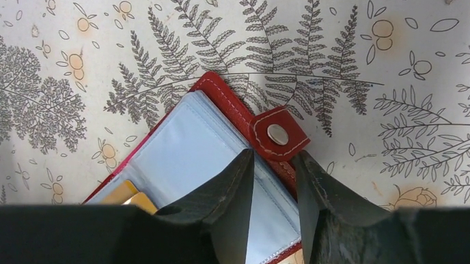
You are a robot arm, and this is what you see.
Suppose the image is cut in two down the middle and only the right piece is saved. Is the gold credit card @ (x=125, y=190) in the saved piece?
No
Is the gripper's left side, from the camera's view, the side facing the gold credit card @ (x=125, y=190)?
Yes
